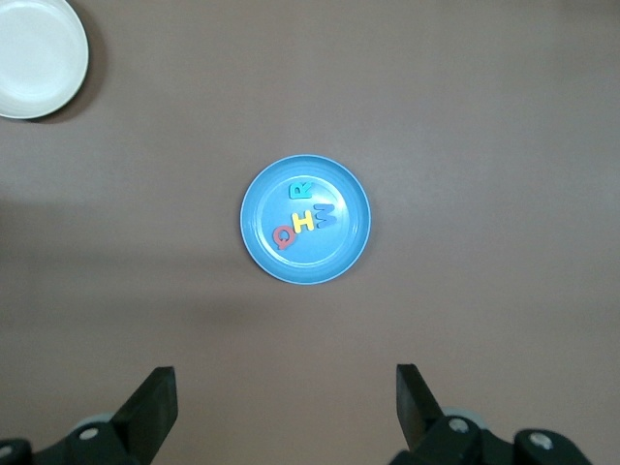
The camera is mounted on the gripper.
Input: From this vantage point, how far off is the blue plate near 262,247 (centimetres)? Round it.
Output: 58 centimetres
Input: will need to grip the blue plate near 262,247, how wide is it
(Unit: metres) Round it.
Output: 0.20 metres
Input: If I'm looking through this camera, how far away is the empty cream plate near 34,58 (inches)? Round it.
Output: 22 inches
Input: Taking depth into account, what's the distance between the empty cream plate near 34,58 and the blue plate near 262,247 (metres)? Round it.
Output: 0.45 metres
